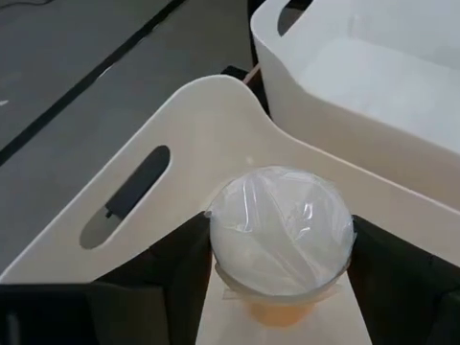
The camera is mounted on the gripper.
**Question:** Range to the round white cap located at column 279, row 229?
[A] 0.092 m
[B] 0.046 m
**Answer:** [A]

